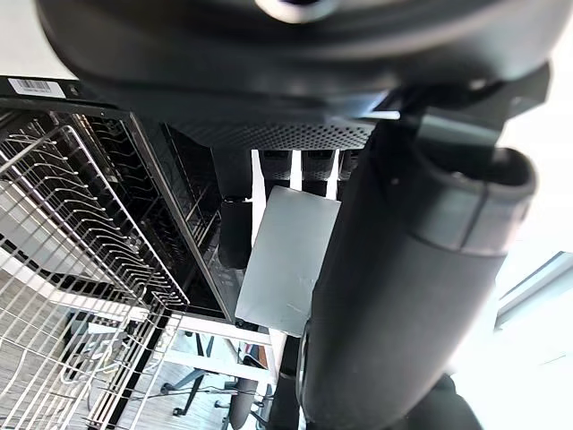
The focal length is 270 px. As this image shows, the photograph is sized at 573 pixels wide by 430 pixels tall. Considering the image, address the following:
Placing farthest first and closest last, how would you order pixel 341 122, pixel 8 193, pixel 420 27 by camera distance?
1. pixel 8 193
2. pixel 341 122
3. pixel 420 27

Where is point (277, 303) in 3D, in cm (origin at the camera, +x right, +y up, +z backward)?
(-1.0, -3.3, -11.8)

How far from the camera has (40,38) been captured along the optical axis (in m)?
0.206

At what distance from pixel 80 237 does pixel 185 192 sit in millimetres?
245

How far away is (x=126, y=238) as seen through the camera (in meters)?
0.453

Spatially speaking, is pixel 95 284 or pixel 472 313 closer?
pixel 472 313

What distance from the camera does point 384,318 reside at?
0.050 m

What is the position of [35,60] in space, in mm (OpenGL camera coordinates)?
(-229, 145, -223)

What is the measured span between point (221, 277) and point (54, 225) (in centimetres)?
28.3

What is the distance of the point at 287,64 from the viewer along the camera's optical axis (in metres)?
0.040

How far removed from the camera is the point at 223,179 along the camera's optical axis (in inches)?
5.07

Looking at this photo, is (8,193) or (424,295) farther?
(8,193)

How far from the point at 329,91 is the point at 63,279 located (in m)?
0.863

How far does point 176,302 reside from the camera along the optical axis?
650 mm

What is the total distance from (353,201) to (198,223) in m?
0.372

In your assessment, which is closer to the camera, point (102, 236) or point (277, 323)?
point (277, 323)

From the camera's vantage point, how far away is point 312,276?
117 mm

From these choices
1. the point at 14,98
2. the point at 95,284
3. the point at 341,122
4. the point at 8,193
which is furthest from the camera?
the point at 95,284

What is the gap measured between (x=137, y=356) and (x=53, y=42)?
69.4 cm

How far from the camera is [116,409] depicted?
52.7 cm

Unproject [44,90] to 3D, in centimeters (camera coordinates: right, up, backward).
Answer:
(-24.5, 13.3, -25.0)

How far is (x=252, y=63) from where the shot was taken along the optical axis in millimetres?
40

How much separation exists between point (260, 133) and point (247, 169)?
0.043 metres
